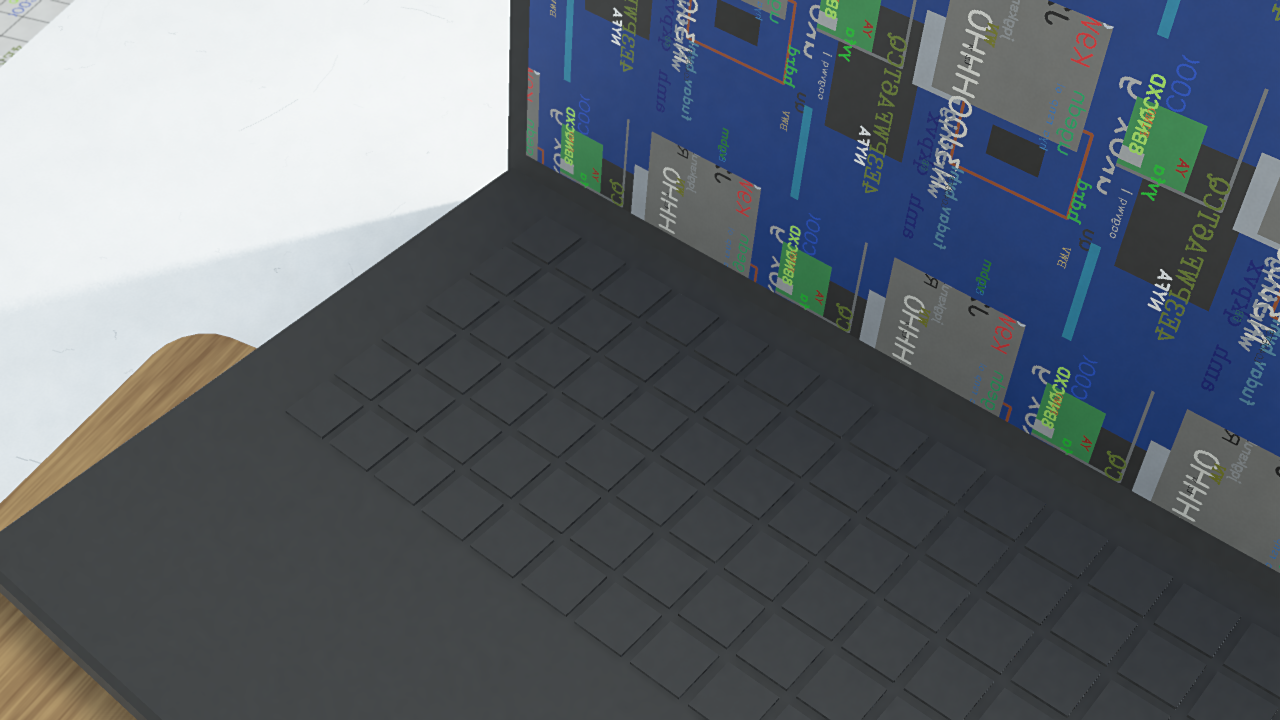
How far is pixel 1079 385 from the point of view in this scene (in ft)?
1.366

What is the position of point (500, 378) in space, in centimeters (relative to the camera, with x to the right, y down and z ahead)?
(-4.1, 0.5, 46.4)

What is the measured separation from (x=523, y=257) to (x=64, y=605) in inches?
6.85

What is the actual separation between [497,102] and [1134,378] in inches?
10.68

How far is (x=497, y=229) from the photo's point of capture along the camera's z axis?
20.15 inches

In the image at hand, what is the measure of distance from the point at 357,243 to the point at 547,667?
19.0cm

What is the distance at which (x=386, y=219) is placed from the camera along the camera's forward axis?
53.6 cm

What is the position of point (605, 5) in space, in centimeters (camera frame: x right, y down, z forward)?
(-1.0, -10.5, 46.7)

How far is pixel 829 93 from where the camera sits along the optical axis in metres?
0.426

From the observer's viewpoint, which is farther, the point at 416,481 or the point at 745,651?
the point at 416,481

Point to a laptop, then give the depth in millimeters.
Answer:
(751, 397), 457 millimeters

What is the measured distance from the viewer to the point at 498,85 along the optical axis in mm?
588

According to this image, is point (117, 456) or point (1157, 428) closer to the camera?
point (1157, 428)

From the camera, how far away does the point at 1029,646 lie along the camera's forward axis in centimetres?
39.8

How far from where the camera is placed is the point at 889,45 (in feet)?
1.329

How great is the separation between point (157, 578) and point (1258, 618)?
288 mm

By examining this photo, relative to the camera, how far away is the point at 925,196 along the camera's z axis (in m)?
0.421

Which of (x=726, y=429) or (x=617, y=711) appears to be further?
(x=726, y=429)
